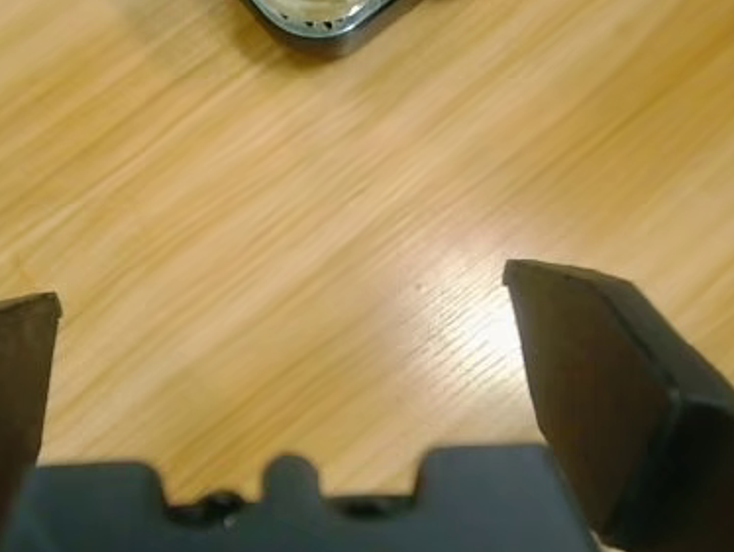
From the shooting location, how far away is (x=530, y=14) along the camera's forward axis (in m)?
0.316

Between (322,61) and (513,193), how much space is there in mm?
111

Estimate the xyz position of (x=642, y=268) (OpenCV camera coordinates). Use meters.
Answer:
(0.129, -0.003, 0.298)

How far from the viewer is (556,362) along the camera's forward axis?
0.356 feet

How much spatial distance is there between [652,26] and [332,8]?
6.63 inches

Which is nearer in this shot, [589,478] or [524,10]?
[589,478]

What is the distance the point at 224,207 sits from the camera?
10.63 inches

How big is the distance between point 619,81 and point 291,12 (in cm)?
16.5

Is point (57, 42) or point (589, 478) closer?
point (589, 478)

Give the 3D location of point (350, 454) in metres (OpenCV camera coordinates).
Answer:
(-0.007, 0.080, 0.257)

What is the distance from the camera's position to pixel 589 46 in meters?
0.318

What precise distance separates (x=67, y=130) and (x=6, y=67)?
0.043 meters

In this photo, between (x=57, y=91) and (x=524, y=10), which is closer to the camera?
(x=57, y=91)

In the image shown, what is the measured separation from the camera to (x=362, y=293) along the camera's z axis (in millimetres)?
273

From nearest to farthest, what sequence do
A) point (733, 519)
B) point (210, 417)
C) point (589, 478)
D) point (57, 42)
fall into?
point (733, 519) → point (589, 478) → point (210, 417) → point (57, 42)

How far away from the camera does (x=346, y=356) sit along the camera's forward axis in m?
0.266

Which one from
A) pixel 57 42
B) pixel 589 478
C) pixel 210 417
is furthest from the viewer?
pixel 57 42

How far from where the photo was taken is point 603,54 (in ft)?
1.045

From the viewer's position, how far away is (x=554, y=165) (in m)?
0.302

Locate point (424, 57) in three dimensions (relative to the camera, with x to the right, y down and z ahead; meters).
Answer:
(0.027, -0.105, 0.302)

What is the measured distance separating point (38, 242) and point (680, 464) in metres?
0.259

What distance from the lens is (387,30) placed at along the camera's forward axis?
0.992ft

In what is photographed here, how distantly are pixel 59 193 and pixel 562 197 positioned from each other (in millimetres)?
237
